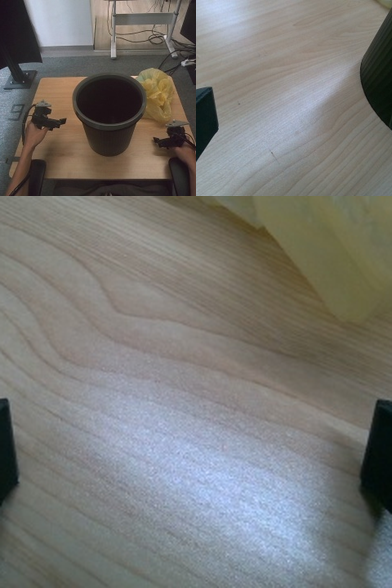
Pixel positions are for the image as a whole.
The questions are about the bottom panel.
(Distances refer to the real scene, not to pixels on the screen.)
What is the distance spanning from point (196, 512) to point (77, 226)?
11.7 centimetres

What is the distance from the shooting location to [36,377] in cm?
10.7

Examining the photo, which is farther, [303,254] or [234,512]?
[303,254]

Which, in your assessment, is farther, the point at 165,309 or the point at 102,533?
the point at 165,309

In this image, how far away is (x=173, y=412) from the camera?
0.351ft

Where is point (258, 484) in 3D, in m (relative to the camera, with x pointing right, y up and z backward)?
(0.017, -0.025, -0.100)

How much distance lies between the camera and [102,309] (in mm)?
121

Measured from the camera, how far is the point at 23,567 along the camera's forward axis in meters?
0.084

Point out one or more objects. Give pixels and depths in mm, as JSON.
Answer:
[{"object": "crumpled yellow plastic bag", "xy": [374, 245], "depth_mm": 106}]

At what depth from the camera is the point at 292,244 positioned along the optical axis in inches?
4.84

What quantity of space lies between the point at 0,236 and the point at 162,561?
0.432 feet

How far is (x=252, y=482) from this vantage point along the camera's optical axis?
0.100 m

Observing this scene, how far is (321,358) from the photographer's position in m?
0.121

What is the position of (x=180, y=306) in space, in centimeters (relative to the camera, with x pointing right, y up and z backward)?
(-0.6, 3.0, -12.4)

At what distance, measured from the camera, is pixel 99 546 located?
89 mm

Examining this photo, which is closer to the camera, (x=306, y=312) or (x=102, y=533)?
(x=102, y=533)

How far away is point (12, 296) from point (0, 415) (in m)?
0.065
